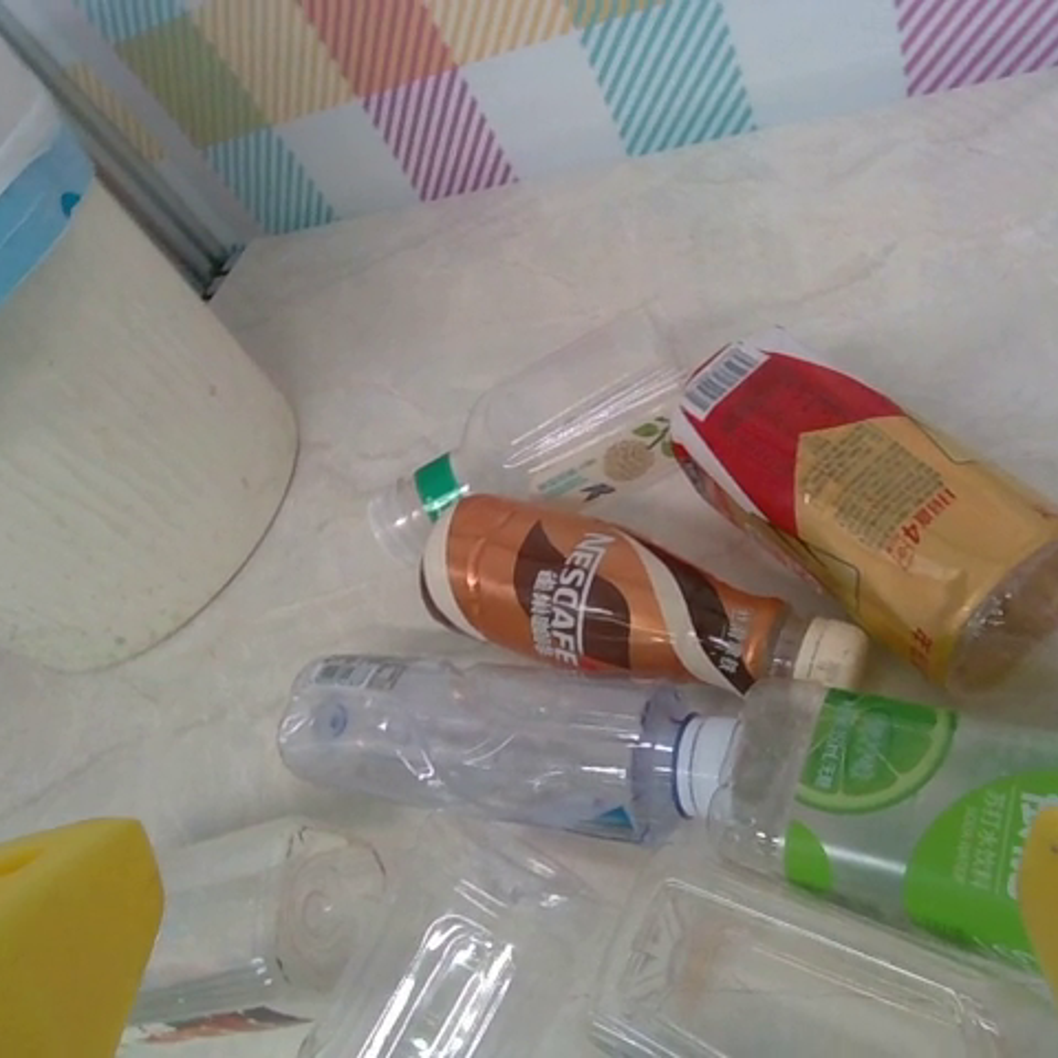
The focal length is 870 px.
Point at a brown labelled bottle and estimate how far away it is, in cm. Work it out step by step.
Pixel: (565, 589)
Opposite edges: (429, 543), (853, 685)
Span in the image = sqrt((853 - 429)^2 + (685 - 543)^2) = 447 px
True span: about 16.1 cm
Distance = focal length * true span / span in the image = 870 * 16.1 / 447 = 31.3 cm
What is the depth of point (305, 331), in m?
0.60
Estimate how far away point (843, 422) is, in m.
0.28
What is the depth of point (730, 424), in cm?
30.3
